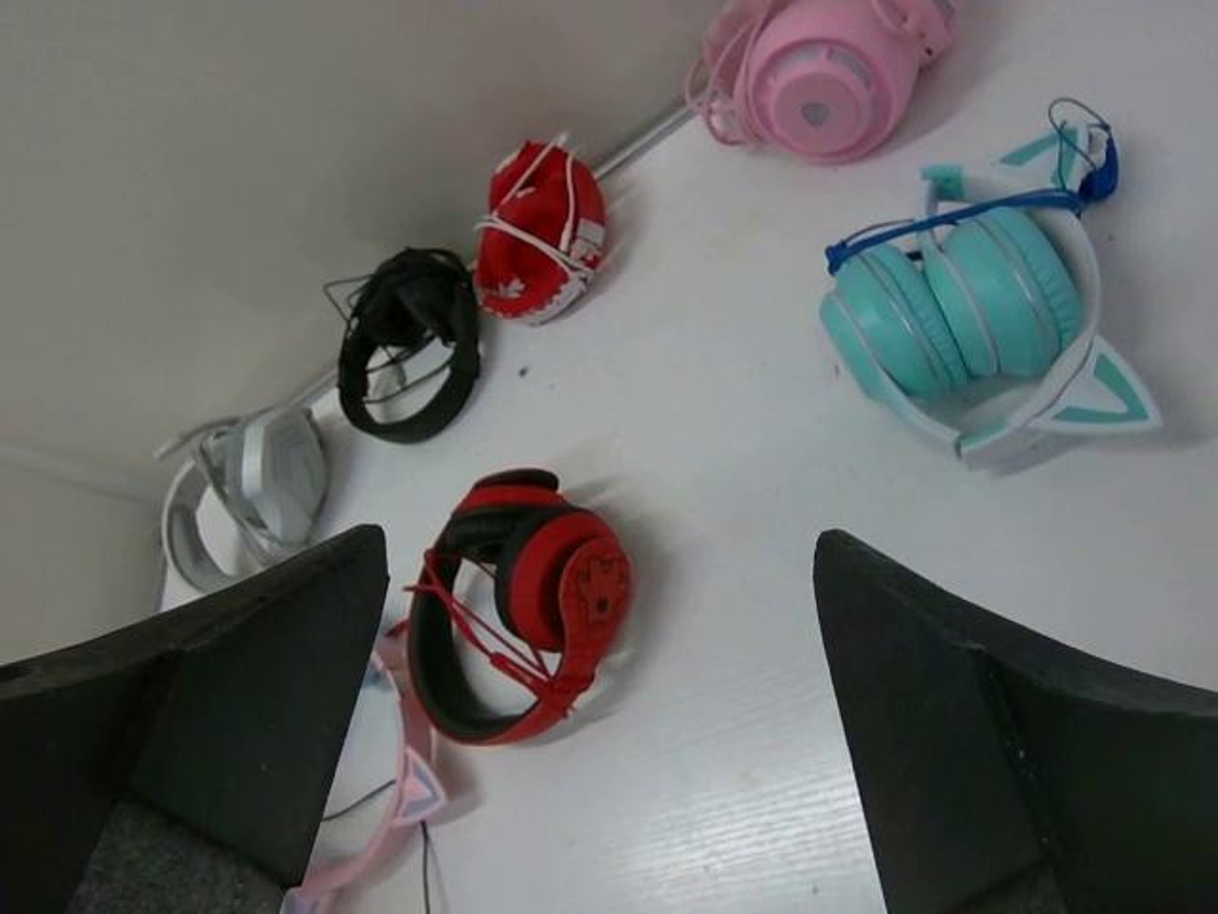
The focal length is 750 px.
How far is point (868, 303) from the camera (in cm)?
37.6
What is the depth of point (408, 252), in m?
0.67
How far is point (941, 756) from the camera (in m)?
0.09
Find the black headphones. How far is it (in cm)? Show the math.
Position in the image: (415, 299)
Edges: (408, 248), (408, 442)
Span in the image = 442 - 248 = 194 px
Actual span ≈ 17.4 cm
Depth = focal length * actual span / span in the image = 750 * 17.4 / 194 = 67.3 cm
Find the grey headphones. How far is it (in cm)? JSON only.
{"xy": [259, 461], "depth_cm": 66.4}
